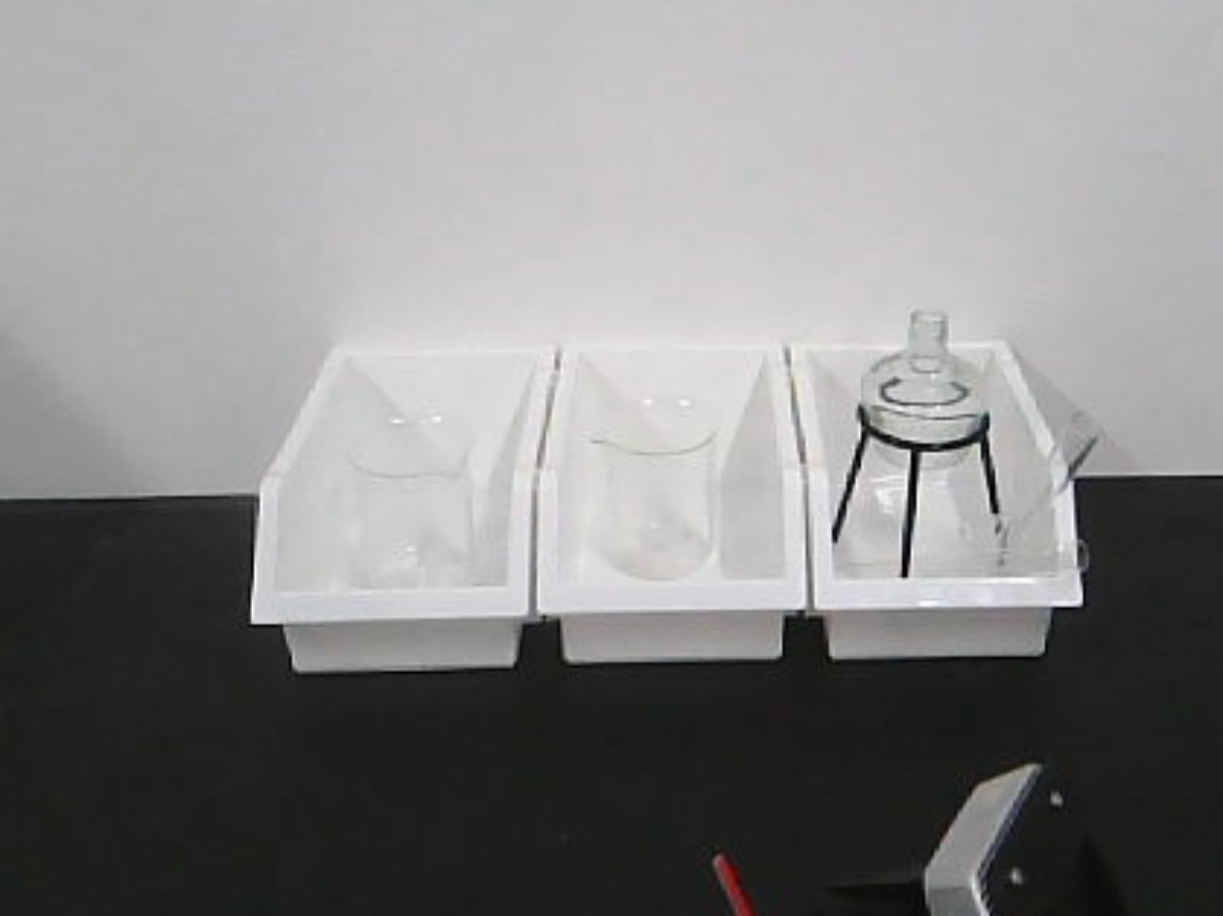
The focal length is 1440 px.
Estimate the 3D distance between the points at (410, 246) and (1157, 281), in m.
0.509
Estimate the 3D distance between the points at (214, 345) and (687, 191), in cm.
34.3
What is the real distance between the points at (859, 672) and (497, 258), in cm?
36.5
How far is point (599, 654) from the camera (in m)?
0.849
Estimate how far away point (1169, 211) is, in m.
0.972
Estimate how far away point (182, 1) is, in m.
0.901
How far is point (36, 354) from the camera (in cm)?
99.3
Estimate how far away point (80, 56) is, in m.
0.911
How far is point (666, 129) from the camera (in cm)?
94.4
